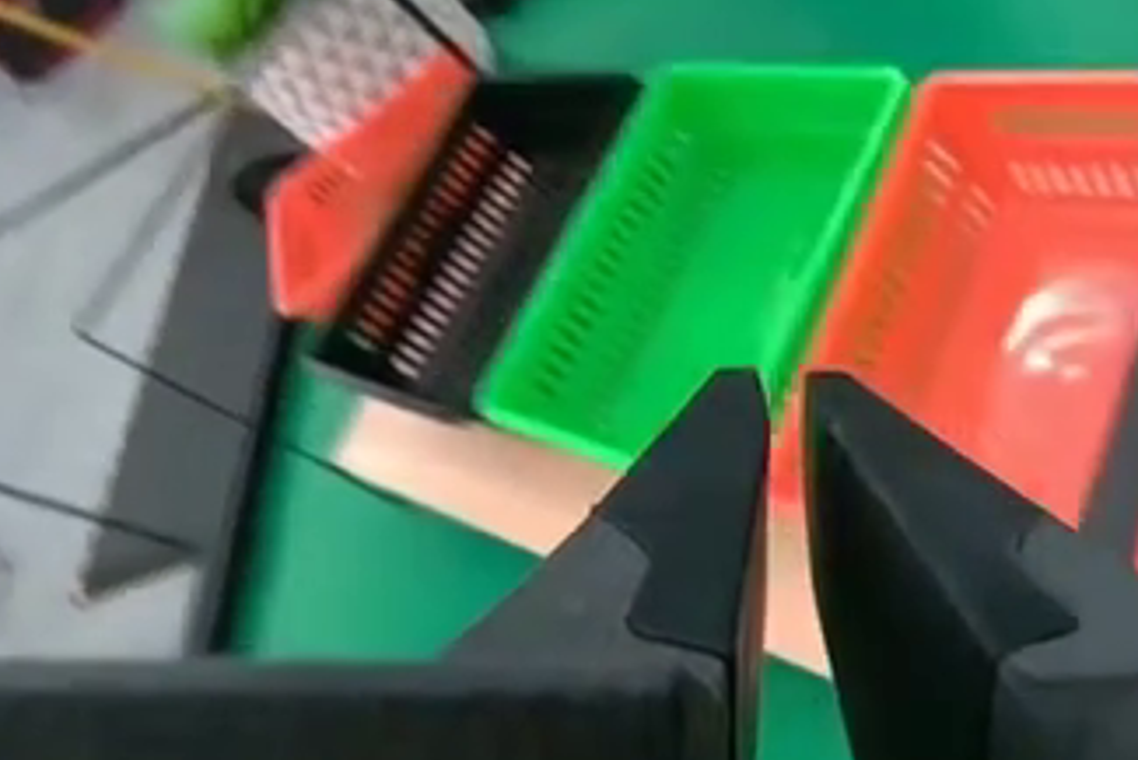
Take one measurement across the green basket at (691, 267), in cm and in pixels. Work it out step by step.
True span ≈ 16.5 cm
Opposite edges: (595, 457), (803, 67)
Span in the image = √((803 - 595)² + (457 - 67)²) = 442 px
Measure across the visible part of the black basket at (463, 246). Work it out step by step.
True span ≈ 16.2 cm
Opposite edges: (388, 396), (549, 77)
Span in the image = √((549 - 388)² + (396 - 77)²) = 357 px
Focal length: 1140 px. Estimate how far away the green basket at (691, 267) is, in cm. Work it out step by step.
Distance = focal length × true span / span in the image = 1140 × 16.5 / 442 = 42.6 cm
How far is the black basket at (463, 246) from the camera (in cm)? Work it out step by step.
Distance = focal length × true span / span in the image = 1140 × 16.2 / 357 = 51.7 cm
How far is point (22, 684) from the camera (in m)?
0.04
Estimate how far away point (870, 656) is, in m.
0.08
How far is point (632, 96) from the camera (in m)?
0.47
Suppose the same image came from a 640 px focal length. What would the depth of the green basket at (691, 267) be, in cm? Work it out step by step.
Distance = focal length × true span / span in the image = 640 × 16.5 / 442 = 23.9 cm
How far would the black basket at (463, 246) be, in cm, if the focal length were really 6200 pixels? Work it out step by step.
Distance = focal length × true span / span in the image = 6200 × 16.2 / 357 = 281.3 cm
